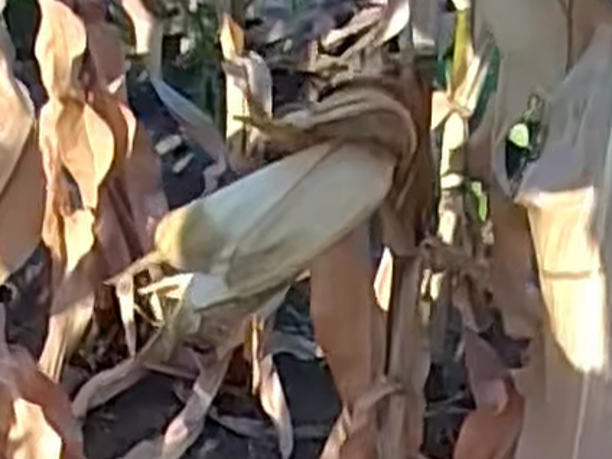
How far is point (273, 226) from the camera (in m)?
0.847
